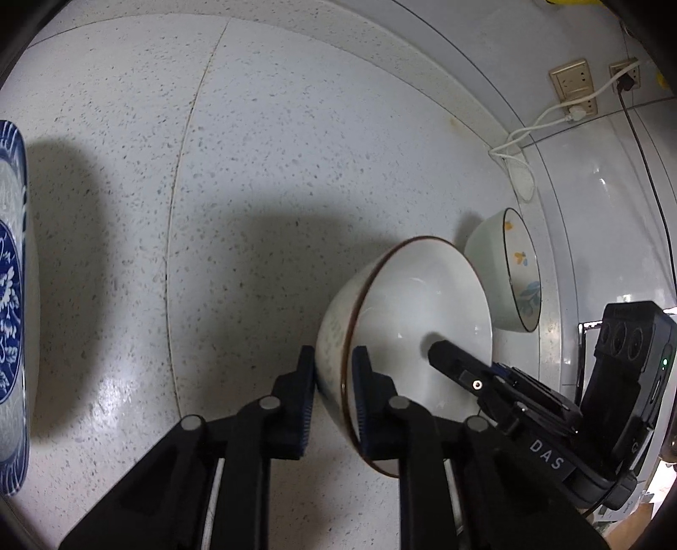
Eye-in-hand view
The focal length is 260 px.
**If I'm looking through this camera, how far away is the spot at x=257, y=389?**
Close to 11.5 centimeters.

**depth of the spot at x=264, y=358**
Roughly 11.9 centimeters.

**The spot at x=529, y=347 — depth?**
Maybe 29.5 centimeters.

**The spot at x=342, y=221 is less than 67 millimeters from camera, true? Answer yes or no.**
No.

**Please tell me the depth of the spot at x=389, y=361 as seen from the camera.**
Somewhere near 15.5 centimeters.

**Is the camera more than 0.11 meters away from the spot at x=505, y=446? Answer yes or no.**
No.

